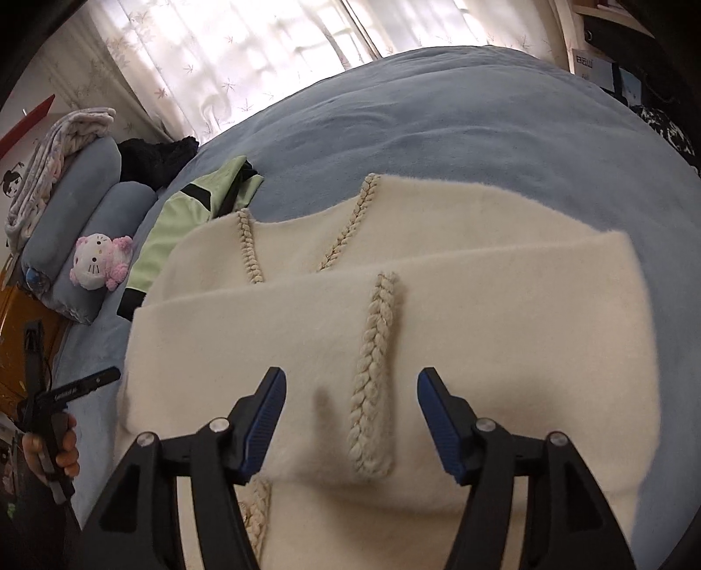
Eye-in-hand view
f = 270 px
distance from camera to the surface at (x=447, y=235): 20.2 centimetres
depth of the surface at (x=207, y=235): 30.0 centimetres
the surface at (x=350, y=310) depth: 18.5 centimetres
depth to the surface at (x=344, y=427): 14.5 centimetres
